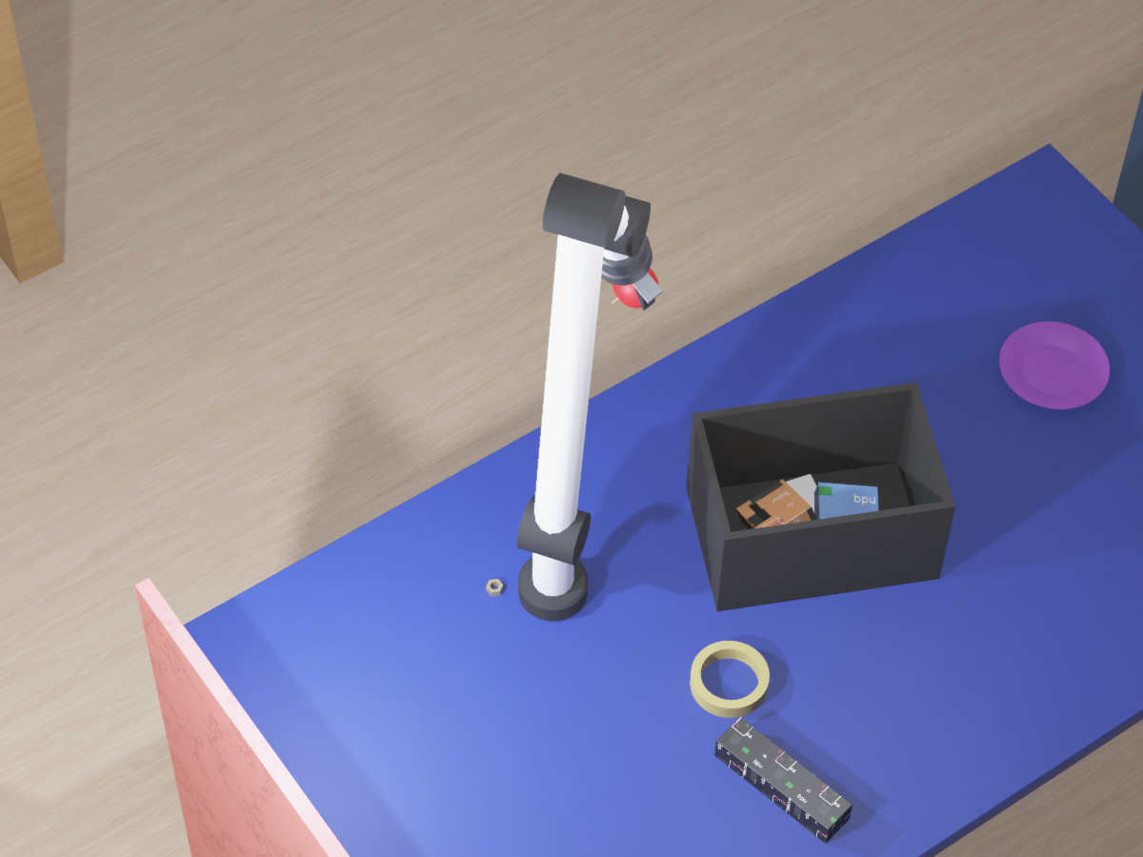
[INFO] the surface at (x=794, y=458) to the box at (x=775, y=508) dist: 0.1 m
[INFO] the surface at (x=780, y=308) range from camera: 4.0 m
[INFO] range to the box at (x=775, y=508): 3.7 m
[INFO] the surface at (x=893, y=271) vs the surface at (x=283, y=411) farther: the surface at (x=283, y=411)
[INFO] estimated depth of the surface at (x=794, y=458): 3.8 m
